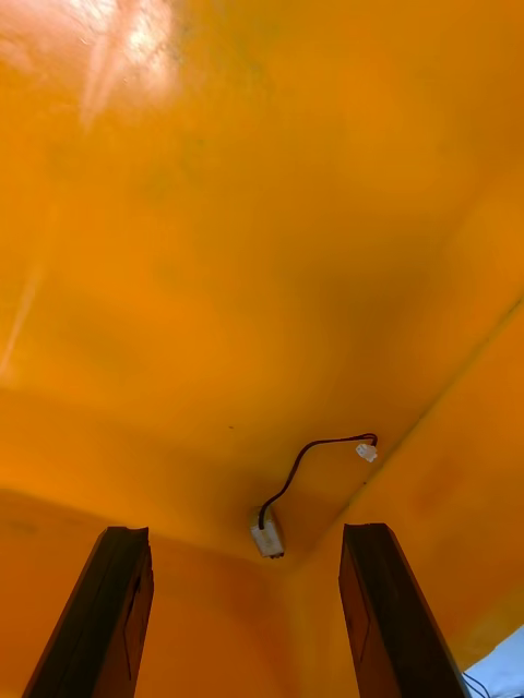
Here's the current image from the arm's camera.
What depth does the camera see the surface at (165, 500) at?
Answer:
7.3 in from the camera.
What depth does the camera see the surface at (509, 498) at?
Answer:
5.1 in from the camera.
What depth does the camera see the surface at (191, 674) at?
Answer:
6.1 in from the camera.
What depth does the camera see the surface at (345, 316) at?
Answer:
5.9 in from the camera.
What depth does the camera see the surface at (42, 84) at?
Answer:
4.5 in from the camera.
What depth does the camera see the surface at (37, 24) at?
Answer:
4.3 in from the camera.
